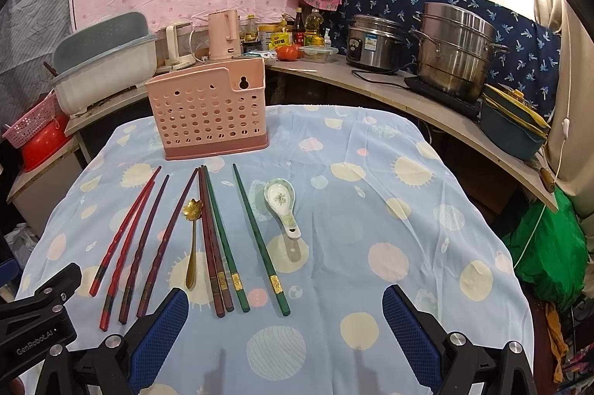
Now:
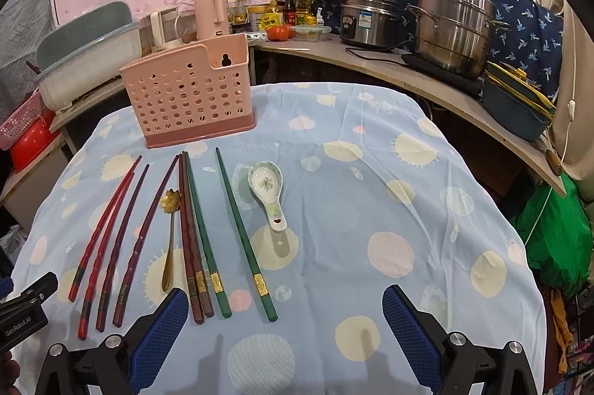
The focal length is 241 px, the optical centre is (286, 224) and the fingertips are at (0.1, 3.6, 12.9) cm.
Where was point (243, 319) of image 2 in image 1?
[260, 314]
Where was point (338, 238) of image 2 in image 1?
[344, 248]
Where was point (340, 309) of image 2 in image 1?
[346, 306]
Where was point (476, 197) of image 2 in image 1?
[466, 214]
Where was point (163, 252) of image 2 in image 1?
[186, 255]
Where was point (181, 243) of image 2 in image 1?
[203, 247]
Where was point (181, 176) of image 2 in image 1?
[201, 188]
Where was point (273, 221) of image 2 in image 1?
[288, 230]
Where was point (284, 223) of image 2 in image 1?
[298, 232]
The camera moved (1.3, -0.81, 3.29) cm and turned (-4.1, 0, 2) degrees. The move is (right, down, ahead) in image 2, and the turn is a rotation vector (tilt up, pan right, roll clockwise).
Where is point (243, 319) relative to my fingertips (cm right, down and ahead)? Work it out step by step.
Match in image 1: (260, 314)
Lens distortion: too large to triangulate
Estimated depth: about 17.1 cm
Right of the camera: about -3.3 cm
Down from the camera: about 7.3 cm
From the fingertips = (right, down, depth) - fingertips = (-3.3, 7.3, 17.1) - (0.1, 3.6, 12.9) = (-3.4, 3.7, 4.2) cm
Between the fingers? no
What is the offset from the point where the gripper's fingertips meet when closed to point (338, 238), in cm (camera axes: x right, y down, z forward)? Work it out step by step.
Match in image 1: (344, 248)
Lens distortion: small
Without the rotation = (344, 248) rotated by (4.1, 0, -2) degrees = (344, 229)
Shift in y = 229 - 238 = -9 px, too small to triangulate
Estimated depth: about 21.4 cm
Right of the camera = (x - centre x) * depth / focal length = (338 - 286) * 21.4 / 241 = 4.6 cm
Down from the camera = (y - centre y) * depth / focal length = (238 - 224) * 21.4 / 241 = 1.2 cm
From the fingertips = (right, down, depth) - fingertips = (4.6, 1.2, 21.4) - (0.1, 3.6, 12.9) = (4.5, -2.4, 8.5) cm
Between the fingers? no
